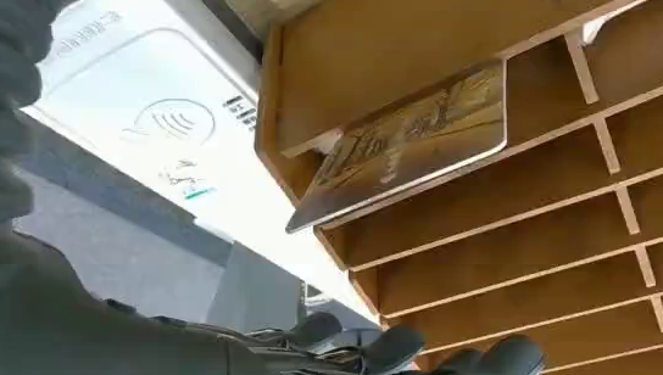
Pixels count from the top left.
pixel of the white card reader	(152, 129)
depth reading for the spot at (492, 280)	8 inches.
